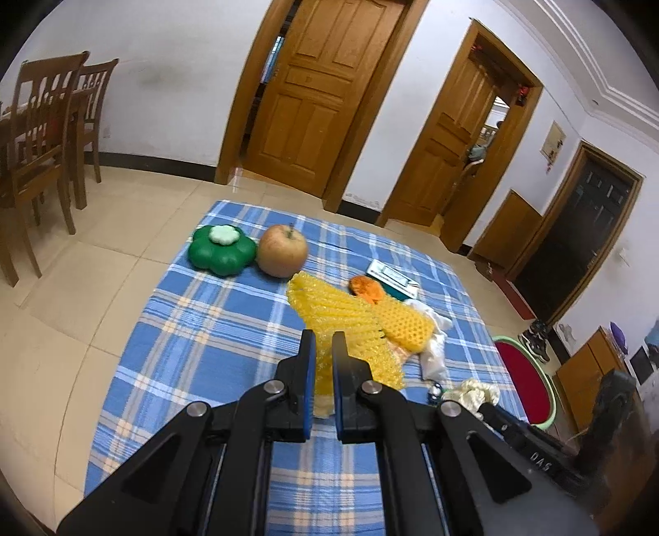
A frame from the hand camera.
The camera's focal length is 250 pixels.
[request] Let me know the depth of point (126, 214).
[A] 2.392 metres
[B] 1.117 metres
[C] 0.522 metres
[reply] B
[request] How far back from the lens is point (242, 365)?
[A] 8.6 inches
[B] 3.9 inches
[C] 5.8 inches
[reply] A
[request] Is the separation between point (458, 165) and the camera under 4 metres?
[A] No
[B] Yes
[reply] B
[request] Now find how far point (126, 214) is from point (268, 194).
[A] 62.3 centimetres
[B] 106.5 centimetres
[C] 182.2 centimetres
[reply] B
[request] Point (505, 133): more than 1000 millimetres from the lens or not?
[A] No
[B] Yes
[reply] B
